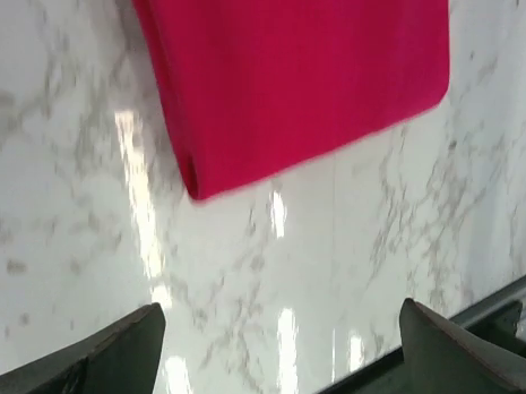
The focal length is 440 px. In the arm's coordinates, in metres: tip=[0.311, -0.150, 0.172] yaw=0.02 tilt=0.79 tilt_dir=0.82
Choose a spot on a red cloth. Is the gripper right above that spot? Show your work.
Red cloth: at (276, 73)
Spot straight below the gripper: (131, 212)
Gap right in the image ≈ 0.087 m
Gap up in the image ≈ 0.081 m
Image right, in the arm's axes = (cos(yaw), sin(yaw)) = (cos(0.02), sin(0.02)) = (1.000, 0.020)
Image up, in the arm's axes = (-sin(yaw), cos(yaw)) = (-0.020, 1.000)
Move = gap right * image right + gap up * image up = 0.087 * (1.000, 0.020) + 0.081 * (-0.020, 1.000) = (0.085, 0.083) m
Target = tip + move = (0.311, -0.150) + (0.085, 0.083) = (0.396, -0.067) m
Length of the move = sqrt(0.085^2 + 0.083^2) = 0.119 m
Lined up (within 0.02 m)? 0.119 >= 0.02, so no
